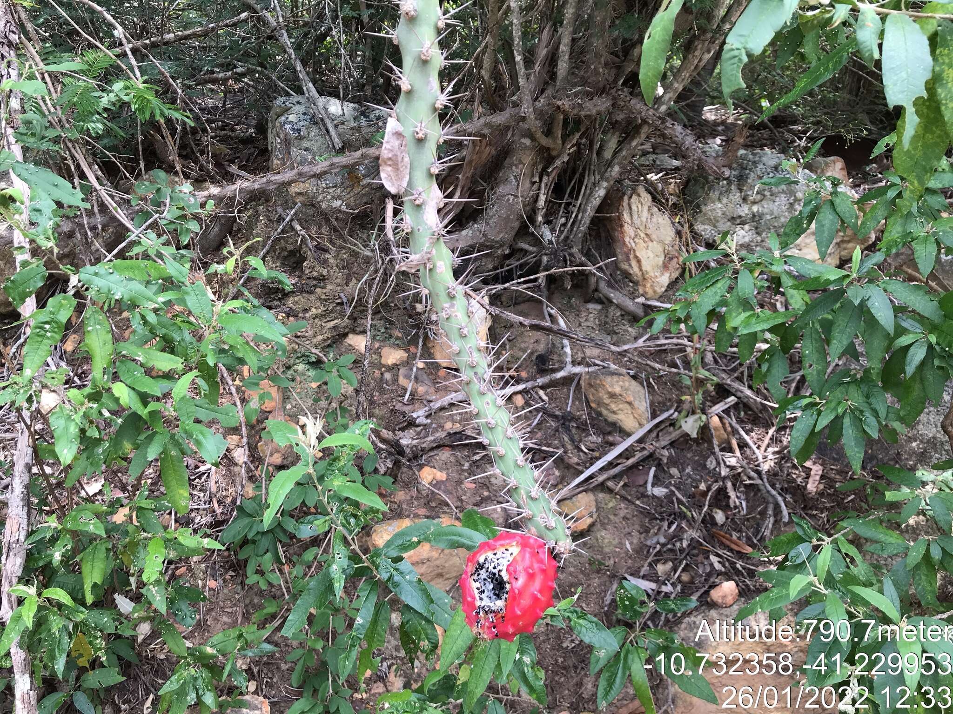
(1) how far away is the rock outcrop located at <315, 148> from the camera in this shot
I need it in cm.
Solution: 142.4cm
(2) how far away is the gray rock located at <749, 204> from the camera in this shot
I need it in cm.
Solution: 145.8cm
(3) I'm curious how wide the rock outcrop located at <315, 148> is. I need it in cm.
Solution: 28.0cm
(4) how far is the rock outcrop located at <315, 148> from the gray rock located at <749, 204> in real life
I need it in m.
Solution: 0.927m
